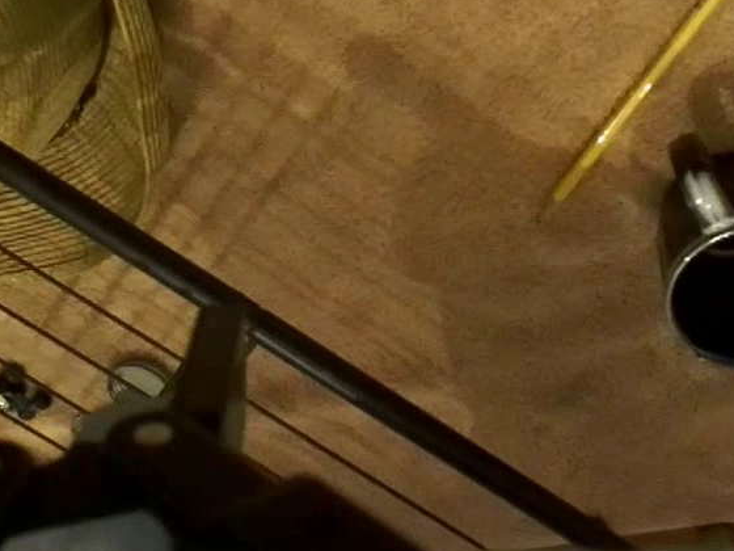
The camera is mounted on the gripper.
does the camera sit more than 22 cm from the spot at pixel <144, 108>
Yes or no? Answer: yes
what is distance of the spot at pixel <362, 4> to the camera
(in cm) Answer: approx. 47.7 cm
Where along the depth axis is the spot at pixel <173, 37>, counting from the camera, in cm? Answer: approx. 50.4 cm
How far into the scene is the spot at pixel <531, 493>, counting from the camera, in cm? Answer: approx. 42.5 cm
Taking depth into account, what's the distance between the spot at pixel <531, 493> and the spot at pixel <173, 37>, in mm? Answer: approx. 292 mm
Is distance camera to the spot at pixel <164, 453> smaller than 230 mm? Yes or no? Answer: yes
